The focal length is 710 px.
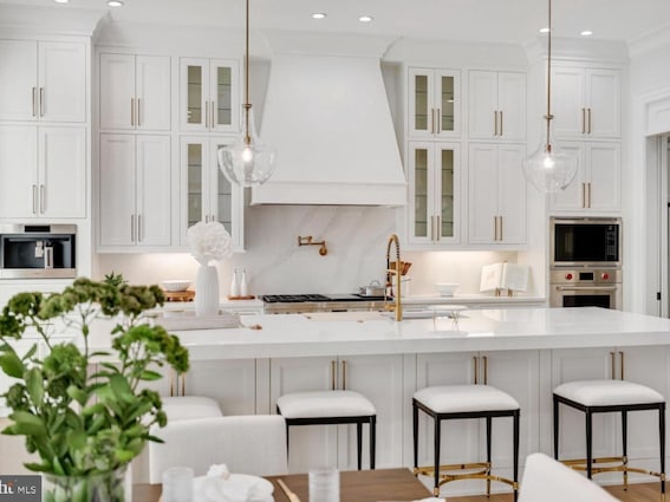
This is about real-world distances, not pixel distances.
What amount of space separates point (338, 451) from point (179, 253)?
2700mm

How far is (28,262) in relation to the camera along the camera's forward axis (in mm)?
5009

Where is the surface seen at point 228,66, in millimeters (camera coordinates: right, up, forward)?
(-822, 1425, 5488)

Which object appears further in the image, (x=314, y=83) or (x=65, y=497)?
(x=314, y=83)

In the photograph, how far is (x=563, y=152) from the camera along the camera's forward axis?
3971mm

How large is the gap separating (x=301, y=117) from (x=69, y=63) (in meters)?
1.72

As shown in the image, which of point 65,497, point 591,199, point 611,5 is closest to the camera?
point 65,497

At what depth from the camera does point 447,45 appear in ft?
18.9

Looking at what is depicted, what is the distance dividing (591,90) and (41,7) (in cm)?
424

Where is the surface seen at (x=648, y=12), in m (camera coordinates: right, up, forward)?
(2.19, 1.67, 4.96)

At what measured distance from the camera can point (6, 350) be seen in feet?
4.01

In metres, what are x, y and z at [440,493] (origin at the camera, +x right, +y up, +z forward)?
(0.51, -1.17, 3.42)

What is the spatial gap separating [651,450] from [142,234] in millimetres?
3713

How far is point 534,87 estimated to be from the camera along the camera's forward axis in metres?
5.86

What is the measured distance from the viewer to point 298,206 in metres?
5.92

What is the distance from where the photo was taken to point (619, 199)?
582 centimetres

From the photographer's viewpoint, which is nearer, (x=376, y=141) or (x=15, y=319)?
(x=15, y=319)

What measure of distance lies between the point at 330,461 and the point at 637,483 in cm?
168

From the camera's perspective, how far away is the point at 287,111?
5.47 meters

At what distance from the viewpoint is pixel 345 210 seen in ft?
19.8

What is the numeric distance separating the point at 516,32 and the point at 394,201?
1.62 meters

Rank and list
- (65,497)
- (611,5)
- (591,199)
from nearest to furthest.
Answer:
(65,497) < (611,5) < (591,199)
